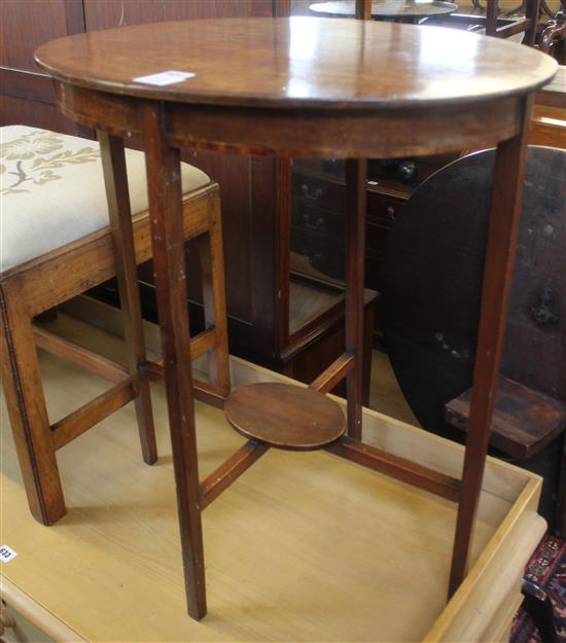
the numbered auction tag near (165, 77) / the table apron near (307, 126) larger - the table apron
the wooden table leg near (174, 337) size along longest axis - 0.62 m
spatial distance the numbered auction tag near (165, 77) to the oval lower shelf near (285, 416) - 0.60 m
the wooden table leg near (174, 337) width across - 0.03 m
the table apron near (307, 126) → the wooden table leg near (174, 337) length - 0.32 m
